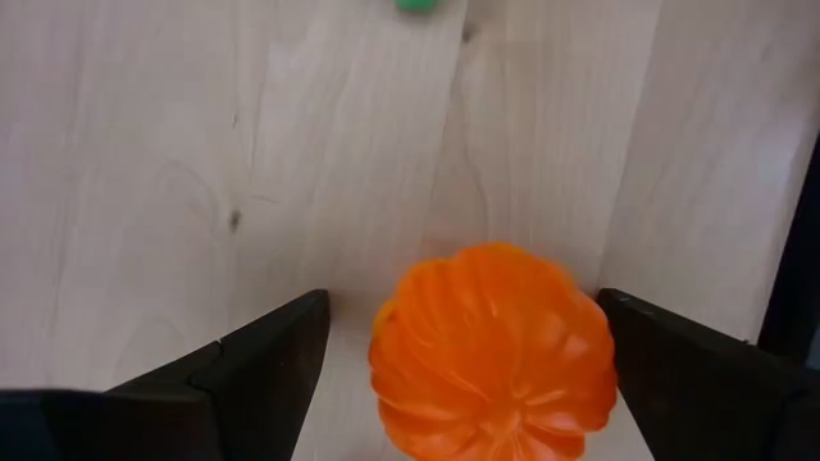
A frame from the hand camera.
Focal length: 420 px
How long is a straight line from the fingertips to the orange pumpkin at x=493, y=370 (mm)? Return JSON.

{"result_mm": 32}

